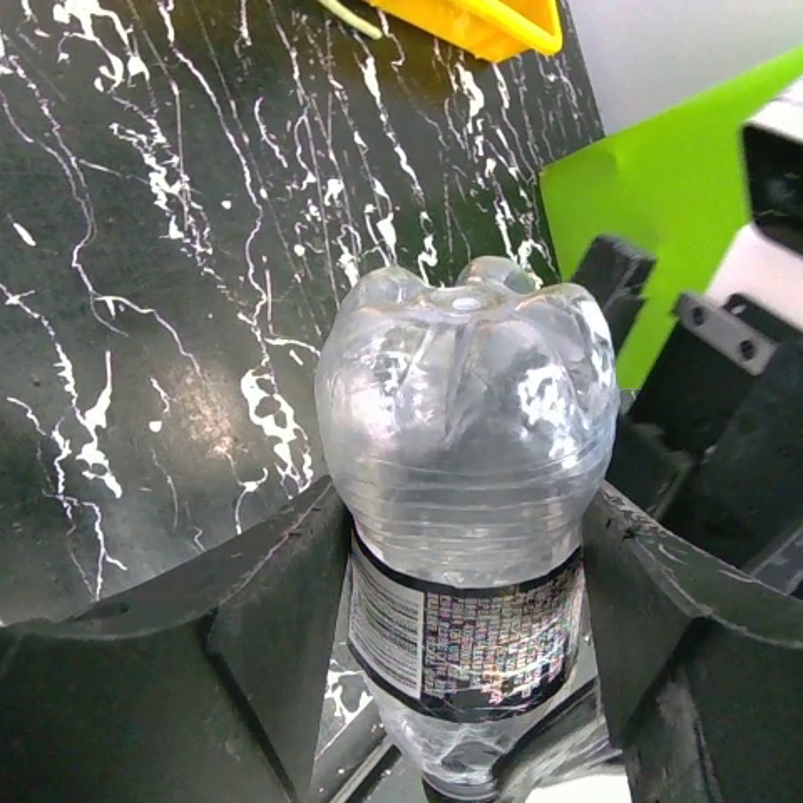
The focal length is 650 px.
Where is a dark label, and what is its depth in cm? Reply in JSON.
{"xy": [462, 653], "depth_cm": 12.9}
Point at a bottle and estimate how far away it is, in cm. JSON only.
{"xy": [465, 397], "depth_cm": 10.6}
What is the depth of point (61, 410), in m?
0.270
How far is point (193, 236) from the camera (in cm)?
32.9
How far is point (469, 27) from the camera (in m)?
0.499
